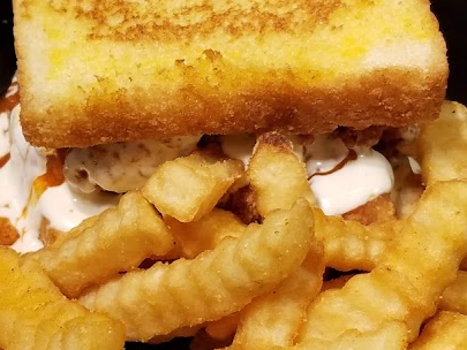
| estimated 3D distance, the sandwich located at x=212, y=31 to the surface at x=382, y=136 | 5.9 cm |
| estimated 3D distance, the surface at x=249, y=274 to the surface at x=264, y=253 | 0.6 cm |
| the sandwich located at x=212, y=31 behind the surface at x=264, y=253 (depth) | 6.7 cm |
| camera-to-surface at x=249, y=274 distance | 29.5 cm |
| sensor-to-surface at x=382, y=136 distance | 37.7 cm |
| estimated depth of the surface at x=349, y=45 | 35.4 cm |
